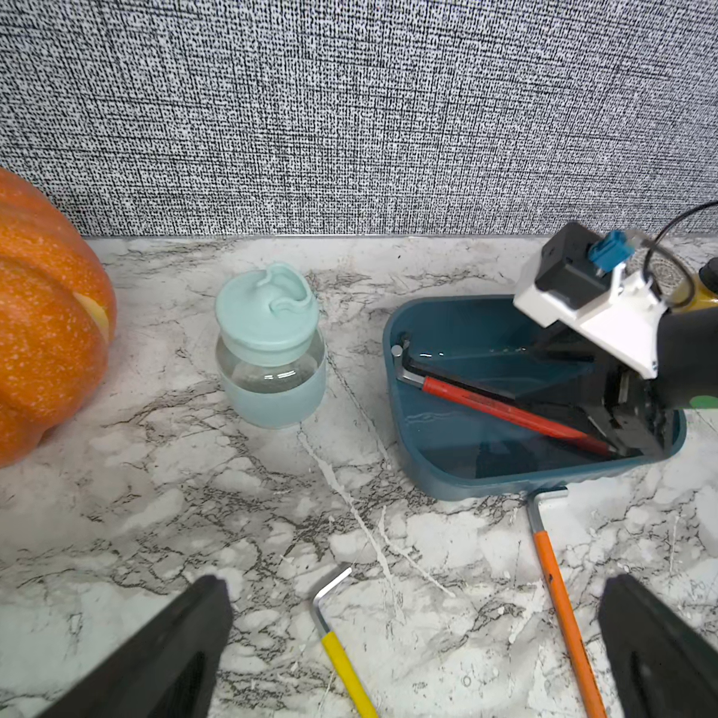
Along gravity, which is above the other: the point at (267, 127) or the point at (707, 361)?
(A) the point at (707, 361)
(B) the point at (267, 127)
(A) the point at (707, 361)
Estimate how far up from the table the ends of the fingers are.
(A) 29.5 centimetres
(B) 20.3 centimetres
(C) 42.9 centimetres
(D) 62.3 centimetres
(B) 20.3 centimetres
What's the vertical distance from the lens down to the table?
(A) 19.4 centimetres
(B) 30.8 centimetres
(B) 30.8 centimetres
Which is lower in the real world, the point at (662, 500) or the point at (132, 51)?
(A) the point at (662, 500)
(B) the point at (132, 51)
(A) the point at (662, 500)
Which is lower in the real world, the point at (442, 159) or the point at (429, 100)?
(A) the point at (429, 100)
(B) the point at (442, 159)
(B) the point at (442, 159)
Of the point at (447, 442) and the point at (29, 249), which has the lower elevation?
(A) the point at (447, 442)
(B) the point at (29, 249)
(A) the point at (447, 442)
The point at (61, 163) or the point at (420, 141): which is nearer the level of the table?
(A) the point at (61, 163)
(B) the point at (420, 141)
(A) the point at (61, 163)
